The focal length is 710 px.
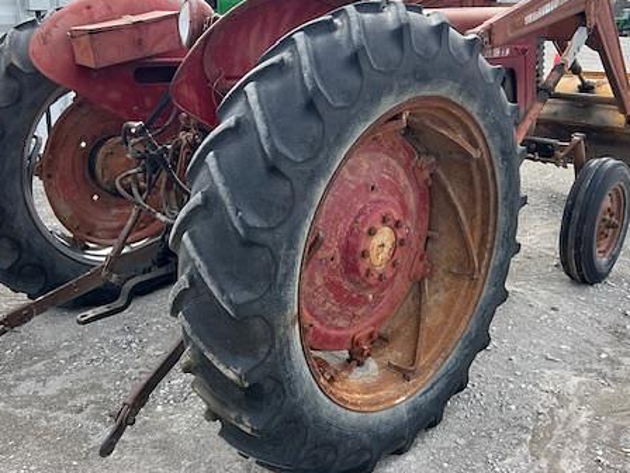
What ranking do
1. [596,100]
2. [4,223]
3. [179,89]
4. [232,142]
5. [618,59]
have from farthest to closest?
1. [596,100]
2. [618,59]
3. [4,223]
4. [179,89]
5. [232,142]

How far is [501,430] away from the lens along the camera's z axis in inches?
113

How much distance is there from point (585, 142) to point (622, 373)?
2166 mm

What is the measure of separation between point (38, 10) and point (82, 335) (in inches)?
151

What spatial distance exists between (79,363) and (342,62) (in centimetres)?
202

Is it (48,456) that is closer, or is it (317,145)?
(317,145)

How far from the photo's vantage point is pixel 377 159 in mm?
2524

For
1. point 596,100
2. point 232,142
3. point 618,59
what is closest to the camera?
point 232,142

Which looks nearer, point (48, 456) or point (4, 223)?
point (48, 456)

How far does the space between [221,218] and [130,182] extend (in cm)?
143

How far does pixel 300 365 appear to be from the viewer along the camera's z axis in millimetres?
2071

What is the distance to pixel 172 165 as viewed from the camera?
9.78 ft

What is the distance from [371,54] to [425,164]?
732 millimetres

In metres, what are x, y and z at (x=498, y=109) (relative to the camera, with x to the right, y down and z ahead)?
(0.64, -0.44, 2.49)

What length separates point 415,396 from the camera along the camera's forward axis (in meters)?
2.57

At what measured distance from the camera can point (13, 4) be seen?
6071 mm

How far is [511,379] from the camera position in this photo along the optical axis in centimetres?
323

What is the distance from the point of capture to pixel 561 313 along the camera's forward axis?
3912mm

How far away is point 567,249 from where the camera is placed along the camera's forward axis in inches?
163

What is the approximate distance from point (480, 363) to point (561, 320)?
2.51ft

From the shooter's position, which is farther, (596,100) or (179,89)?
(596,100)

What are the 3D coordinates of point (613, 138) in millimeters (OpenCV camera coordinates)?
(2024, -663, 4854)

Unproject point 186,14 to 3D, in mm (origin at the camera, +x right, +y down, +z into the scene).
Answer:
(-480, -826, 2632)
